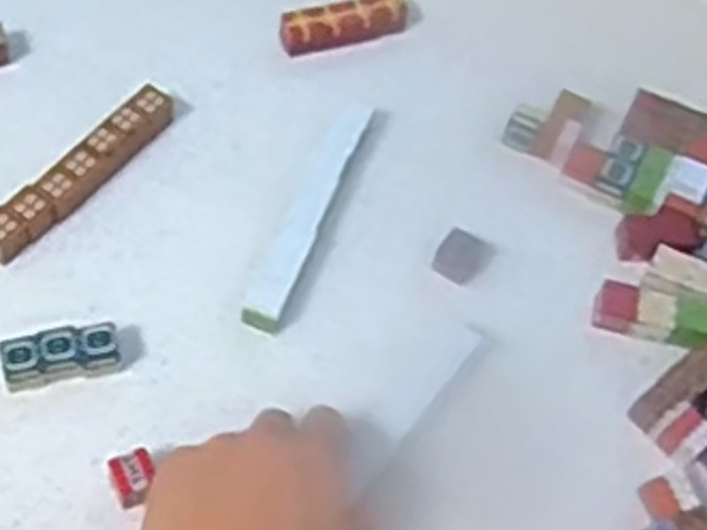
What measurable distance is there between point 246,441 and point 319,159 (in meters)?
0.228

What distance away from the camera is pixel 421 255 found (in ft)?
2.289

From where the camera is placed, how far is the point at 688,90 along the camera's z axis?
0.812 meters

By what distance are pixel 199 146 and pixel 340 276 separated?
0.129 m

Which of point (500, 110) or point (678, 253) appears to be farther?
point (500, 110)

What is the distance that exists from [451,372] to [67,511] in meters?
0.215

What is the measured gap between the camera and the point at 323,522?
0.513 metres

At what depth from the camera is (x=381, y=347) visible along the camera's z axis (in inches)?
25.78

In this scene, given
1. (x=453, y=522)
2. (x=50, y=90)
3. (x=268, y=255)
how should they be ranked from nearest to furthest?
(x=453, y=522)
(x=268, y=255)
(x=50, y=90)

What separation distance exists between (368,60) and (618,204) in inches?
7.38

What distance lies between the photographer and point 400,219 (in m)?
0.713

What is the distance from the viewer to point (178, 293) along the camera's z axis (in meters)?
0.676

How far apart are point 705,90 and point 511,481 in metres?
0.331

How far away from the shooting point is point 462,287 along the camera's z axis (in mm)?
687

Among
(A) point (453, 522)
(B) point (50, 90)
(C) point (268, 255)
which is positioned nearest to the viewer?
(A) point (453, 522)

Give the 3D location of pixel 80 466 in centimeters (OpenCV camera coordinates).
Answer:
(-14.1, 10.4, 60.6)

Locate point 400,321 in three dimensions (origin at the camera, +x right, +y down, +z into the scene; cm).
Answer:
(2.6, 3.2, 66.6)

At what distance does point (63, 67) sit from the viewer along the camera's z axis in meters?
0.769

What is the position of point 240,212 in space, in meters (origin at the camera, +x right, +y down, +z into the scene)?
(-0.067, -0.031, 0.707)

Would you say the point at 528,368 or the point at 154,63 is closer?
the point at 528,368

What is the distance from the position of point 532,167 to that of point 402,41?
127mm

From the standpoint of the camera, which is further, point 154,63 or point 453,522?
point 154,63

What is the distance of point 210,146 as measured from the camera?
2.413ft
